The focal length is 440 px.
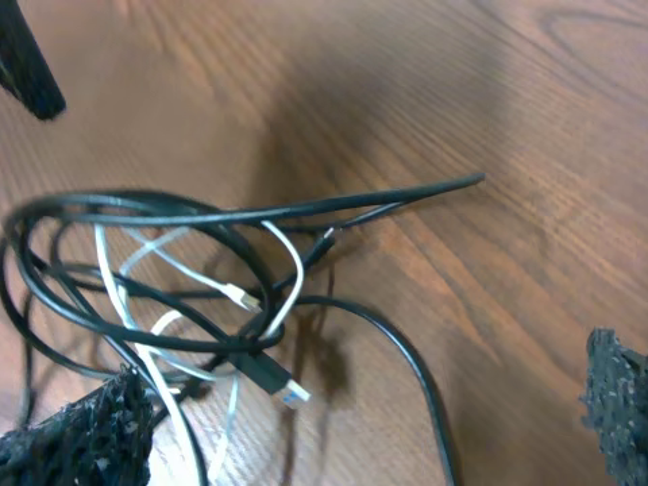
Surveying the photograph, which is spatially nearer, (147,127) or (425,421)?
(425,421)

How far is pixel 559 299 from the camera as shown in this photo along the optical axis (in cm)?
22.9

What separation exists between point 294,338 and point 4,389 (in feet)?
0.555

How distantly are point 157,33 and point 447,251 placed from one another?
0.342m

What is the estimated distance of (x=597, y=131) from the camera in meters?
0.278

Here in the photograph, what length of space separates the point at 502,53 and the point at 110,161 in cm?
31.1

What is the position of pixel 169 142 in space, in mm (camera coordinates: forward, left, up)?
(339, 116, 76)

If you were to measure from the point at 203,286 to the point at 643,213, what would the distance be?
0.266 metres

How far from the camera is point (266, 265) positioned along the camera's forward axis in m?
0.270

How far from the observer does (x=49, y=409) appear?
0.818ft

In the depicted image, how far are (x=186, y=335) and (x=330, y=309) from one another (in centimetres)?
8.4

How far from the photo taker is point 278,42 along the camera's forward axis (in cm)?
37.9

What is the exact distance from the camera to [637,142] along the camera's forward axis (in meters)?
0.269

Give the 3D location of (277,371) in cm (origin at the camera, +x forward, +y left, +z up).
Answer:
(19.7, 2.0, -5.7)

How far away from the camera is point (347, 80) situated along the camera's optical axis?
13.41 inches

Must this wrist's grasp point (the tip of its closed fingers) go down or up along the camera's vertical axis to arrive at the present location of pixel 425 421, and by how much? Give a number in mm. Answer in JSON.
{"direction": "down", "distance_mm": 53}

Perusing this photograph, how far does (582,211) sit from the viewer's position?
252mm

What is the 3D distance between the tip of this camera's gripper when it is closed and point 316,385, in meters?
0.141

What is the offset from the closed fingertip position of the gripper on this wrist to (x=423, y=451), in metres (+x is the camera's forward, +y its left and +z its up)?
(0.111, -0.041, -0.065)

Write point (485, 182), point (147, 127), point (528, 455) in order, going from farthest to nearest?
point (147, 127), point (485, 182), point (528, 455)

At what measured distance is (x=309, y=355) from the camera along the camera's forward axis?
0.238 meters

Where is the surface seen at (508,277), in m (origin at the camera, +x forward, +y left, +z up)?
(0.240, -0.104, -0.019)

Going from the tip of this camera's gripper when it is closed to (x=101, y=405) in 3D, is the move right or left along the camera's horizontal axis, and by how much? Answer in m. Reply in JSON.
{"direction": "left", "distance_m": 0.047}

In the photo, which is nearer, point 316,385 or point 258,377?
point 258,377

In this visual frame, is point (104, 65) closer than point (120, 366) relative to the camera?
No

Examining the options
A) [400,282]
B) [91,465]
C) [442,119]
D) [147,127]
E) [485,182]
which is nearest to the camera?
[91,465]

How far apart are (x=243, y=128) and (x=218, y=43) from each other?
4.44 inches
